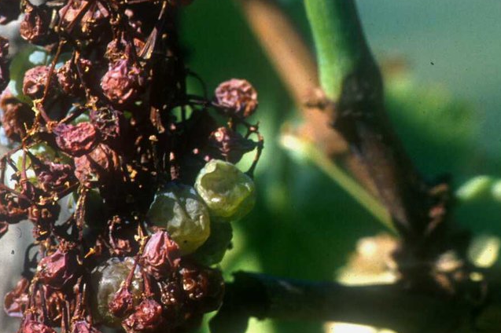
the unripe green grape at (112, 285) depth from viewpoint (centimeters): 27.6
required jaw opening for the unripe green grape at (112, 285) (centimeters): 1.3
